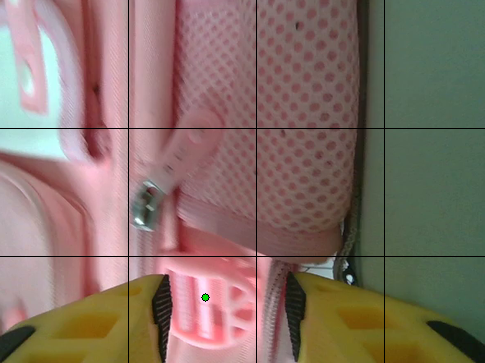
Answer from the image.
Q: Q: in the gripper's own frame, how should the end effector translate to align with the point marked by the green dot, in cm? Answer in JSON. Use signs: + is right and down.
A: {"right_cm": -0.7, "down_cm": 1.5}
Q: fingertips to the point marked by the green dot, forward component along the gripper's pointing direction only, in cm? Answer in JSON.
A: {"estimate_cm": 1.0}
